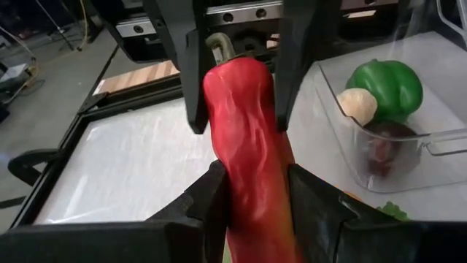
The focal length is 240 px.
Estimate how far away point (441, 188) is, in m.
0.244
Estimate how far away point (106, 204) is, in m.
0.352
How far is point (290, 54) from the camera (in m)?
0.099
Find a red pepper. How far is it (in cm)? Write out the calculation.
Location: (252, 147)
Opposite edges: (225, 166), (293, 156)
Size in pixels = sqrt((293 - 225)^2 + (166 - 156)^2) = 69 px
True size: about 3.0 cm
Distance = focal length * true size / size in pixels = 240 * 3.0 / 69 = 10.4 cm
